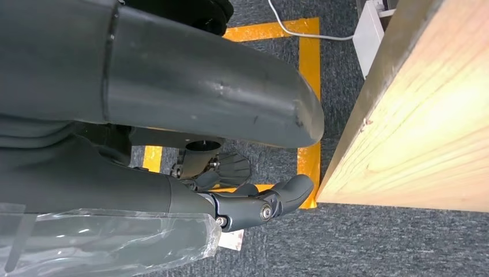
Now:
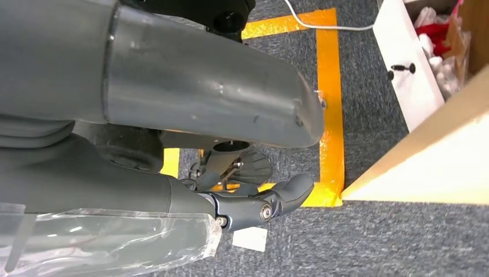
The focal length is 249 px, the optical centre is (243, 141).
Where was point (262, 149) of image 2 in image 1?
[243, 150]
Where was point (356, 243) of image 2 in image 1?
[328, 244]
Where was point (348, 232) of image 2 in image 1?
[320, 234]
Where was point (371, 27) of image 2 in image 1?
[351, 38]
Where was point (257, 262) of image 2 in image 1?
[233, 261]
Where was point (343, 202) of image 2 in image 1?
[318, 204]
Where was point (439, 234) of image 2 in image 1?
[404, 236]
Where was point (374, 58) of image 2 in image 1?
[353, 67]
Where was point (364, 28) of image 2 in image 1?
[345, 38]
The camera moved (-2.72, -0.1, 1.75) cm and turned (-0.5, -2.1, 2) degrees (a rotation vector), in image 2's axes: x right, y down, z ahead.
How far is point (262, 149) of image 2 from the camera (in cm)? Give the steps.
Match in image 1: (243, 150)
Lens distortion: small
With the camera's turn undone = (243, 150) rotated by (0.5, 2.1, -2) degrees = (252, 148)
Parallax in x = 252 - 262 = -10 px
Pixels from centre = 252 - 243 = 9 px
Depth = (focal length * move right - pixels from centre * move ahead) / parallax = (249 * (-2.72) - 9 * 1.75) / (-10) = (-677.28 - 15.75) / (-10) = -693.03 / (-10) = 69.3 cm
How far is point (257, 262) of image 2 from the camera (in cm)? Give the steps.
Match in image 1: (233, 261)
Lens distortion: small
With the camera's turn undone = (233, 261) rotated by (0.5, 2.1, -2) degrees = (246, 258)
Parallax in x = 246 - 257 = -11 px
Pixels from centre = 246 - 243 = 3 px
Depth = (focal length * move right - pixels from centre * move ahead) / parallax = (249 * (-2.72) - 3 * 1.75) / (-11) = (-677.28 - 5.25) / (-11) = -682.53 / (-11) = 62.0 cm
